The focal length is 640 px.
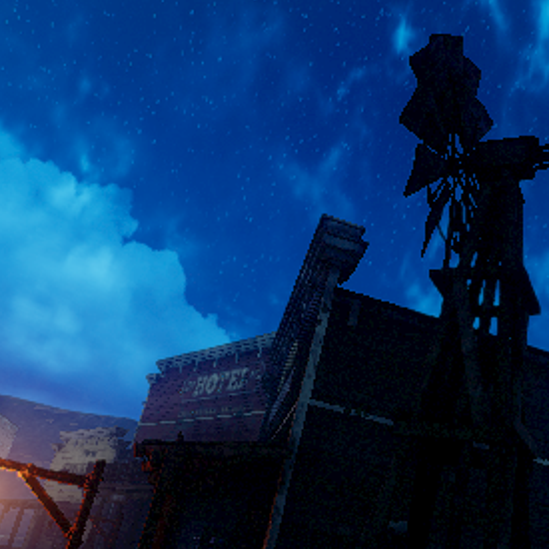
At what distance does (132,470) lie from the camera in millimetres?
29474

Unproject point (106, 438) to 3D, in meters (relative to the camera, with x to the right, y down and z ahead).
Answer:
(-10.15, 10.35, 41.25)

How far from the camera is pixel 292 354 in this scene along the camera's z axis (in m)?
16.1

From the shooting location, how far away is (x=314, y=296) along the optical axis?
1412 centimetres

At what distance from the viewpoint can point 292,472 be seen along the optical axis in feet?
34.2

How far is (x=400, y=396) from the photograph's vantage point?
36.7 feet

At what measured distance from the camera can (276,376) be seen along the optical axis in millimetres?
19934

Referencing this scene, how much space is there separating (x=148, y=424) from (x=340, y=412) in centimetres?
2869

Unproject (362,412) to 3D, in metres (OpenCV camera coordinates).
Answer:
(1.54, 2.43, 10.98)

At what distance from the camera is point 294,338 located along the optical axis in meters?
16.7

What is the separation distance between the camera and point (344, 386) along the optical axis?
11.1 meters

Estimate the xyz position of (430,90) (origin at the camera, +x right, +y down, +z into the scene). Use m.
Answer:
(1.62, -1.84, 6.74)

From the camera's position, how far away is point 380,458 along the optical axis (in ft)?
35.0
